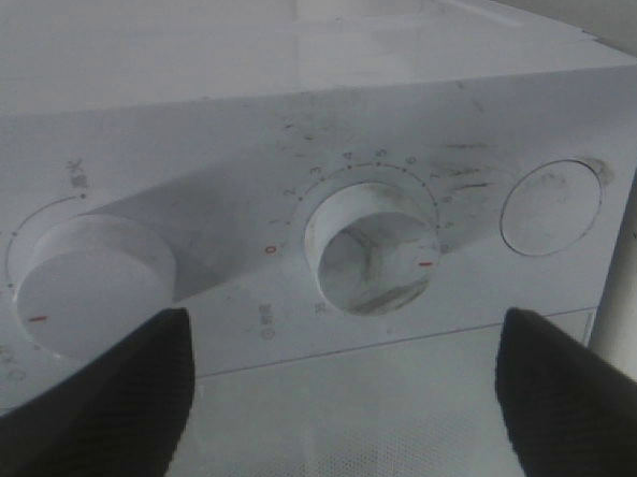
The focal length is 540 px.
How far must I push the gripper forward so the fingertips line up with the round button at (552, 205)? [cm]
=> 6 cm
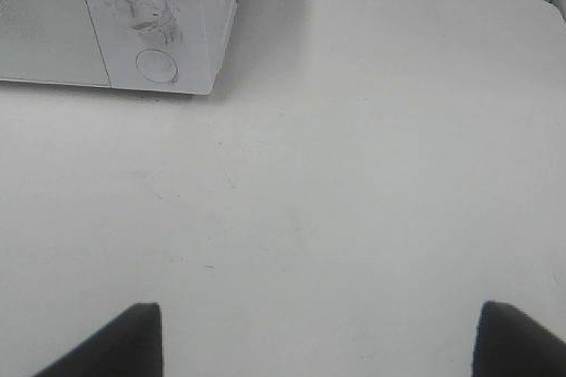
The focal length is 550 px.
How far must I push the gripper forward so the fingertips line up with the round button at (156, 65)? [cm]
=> 40 cm
